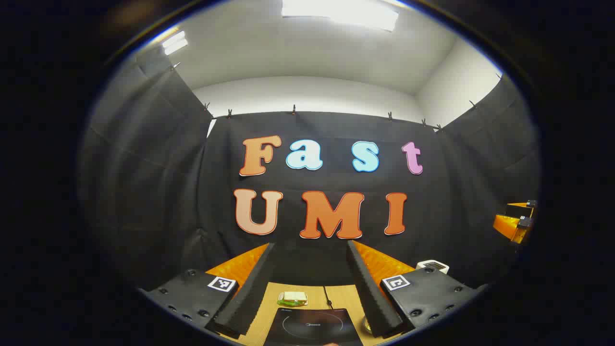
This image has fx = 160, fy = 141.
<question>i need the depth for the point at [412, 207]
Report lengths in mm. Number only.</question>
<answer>749</answer>
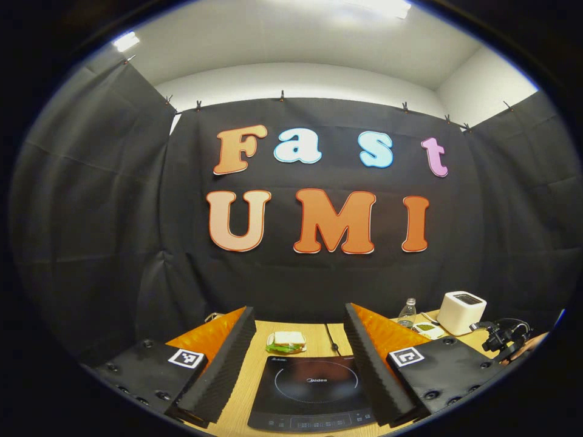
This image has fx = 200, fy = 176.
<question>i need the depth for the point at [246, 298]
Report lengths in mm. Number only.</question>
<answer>826</answer>
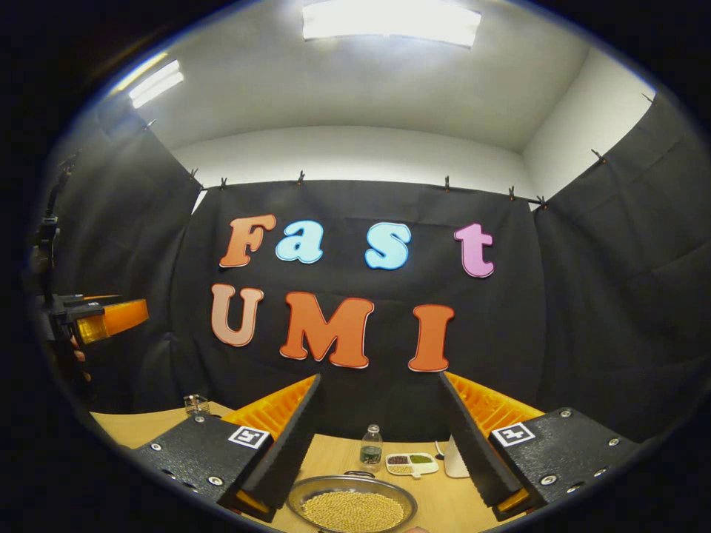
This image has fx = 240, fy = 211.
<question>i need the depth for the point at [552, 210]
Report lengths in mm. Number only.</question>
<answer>943</answer>
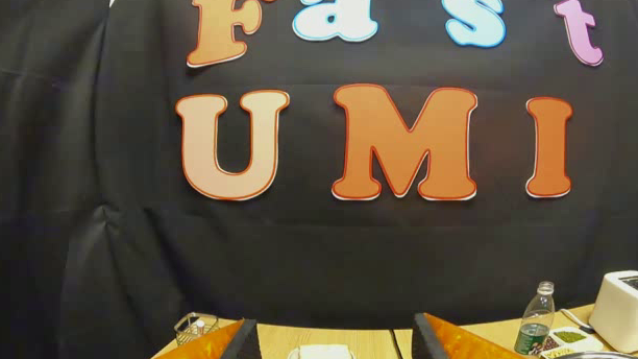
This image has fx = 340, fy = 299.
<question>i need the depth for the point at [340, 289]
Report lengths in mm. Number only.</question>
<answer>806</answer>
